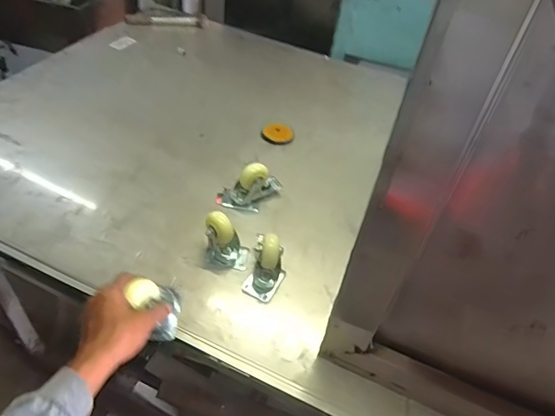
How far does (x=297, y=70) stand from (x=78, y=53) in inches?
27.11

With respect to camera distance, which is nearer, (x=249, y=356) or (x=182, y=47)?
(x=249, y=356)

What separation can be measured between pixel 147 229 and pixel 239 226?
0.642 feet

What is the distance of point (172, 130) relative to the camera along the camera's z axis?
1165mm

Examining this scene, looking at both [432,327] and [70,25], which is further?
[70,25]

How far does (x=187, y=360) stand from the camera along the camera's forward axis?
143.3 centimetres

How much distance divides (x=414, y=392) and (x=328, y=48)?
4.912 ft

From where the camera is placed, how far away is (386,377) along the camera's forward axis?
0.76 metres

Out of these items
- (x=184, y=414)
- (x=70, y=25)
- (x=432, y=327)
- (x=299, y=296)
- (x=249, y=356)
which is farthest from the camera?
(x=70, y=25)

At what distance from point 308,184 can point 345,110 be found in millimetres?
357

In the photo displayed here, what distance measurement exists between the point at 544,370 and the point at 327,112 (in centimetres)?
88.7

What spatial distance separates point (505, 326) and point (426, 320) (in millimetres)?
112

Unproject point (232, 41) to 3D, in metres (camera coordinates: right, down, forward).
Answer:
(-0.157, -0.584, 1.533)

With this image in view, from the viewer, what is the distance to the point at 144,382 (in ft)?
4.62

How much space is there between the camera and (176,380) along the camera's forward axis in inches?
55.58

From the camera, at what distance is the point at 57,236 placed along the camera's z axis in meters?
0.90

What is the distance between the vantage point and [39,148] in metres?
1.05

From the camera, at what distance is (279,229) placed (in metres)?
1.00

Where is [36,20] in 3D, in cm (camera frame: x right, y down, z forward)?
(-89.3, -69.5, 161.8)

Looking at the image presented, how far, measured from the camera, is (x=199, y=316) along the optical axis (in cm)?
83.2

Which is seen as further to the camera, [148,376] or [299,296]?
[148,376]

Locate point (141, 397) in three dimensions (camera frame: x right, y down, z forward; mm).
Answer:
(-431, 602, 1386)

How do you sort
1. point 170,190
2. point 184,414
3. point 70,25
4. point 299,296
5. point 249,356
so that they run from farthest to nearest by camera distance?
point 70,25, point 184,414, point 170,190, point 299,296, point 249,356
